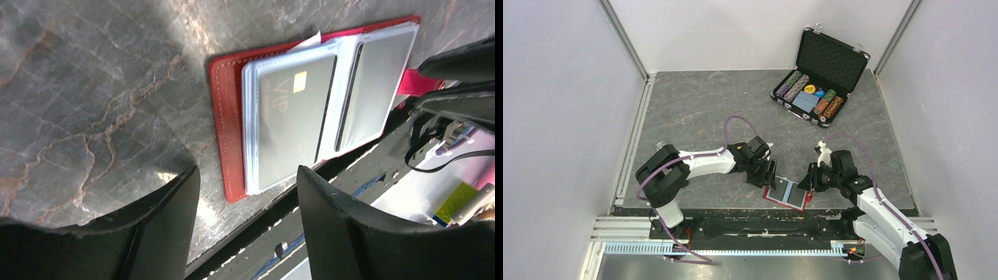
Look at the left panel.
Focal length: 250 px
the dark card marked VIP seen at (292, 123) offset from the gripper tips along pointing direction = 2.7 centimetres.
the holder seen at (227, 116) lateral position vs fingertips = 1.1 centimetres to the left.
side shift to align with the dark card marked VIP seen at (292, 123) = 2.7 centimetres to the right.
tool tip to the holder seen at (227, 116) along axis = 1.9 centimetres.
